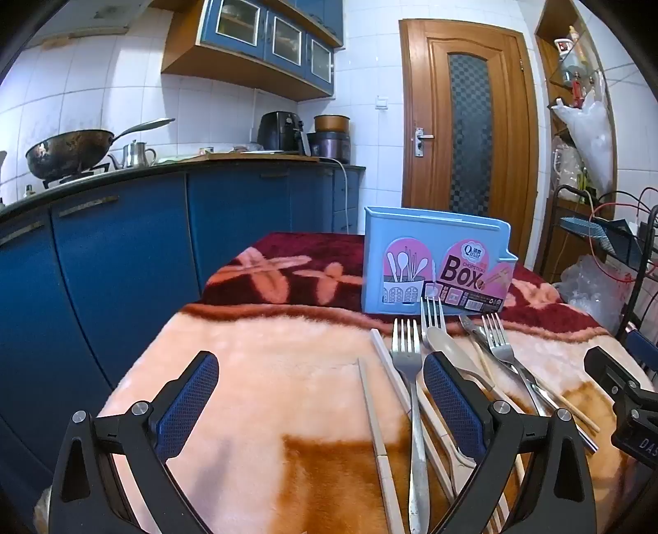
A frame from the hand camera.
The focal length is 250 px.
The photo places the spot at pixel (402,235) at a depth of 23.2 centimetres.
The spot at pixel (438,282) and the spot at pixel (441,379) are 17.9 centimetres apart.
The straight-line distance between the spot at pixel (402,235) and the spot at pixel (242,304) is 18.2 centimetres.
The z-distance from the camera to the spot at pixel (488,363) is 18.0 centimetres.
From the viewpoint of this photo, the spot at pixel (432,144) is 120.6 centimetres away.
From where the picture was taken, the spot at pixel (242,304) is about 26.9 centimetres away.
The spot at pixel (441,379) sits 8.7 centimetres from the camera.
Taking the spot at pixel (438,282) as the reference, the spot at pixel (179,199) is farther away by 32.0 centimetres.
